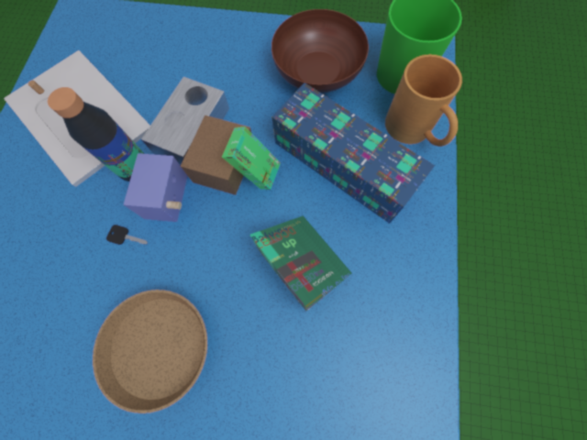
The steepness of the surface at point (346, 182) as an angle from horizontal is 90 degrees.
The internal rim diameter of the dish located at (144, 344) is 13 cm.
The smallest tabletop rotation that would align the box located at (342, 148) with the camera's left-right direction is 39 degrees.
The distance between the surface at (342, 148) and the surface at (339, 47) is 23 cm.
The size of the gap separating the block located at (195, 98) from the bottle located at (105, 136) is 1 cm.
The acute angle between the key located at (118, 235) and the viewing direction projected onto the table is 70 degrees.
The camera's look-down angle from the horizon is 72 degrees.
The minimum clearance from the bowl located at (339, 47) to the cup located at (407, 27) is 2 cm.
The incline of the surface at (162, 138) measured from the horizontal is 0 degrees.
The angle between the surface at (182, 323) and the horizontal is 0 degrees.
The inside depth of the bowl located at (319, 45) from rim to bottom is 5 cm.
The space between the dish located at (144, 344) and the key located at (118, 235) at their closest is 7 cm.
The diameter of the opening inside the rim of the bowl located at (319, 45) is 14 cm.
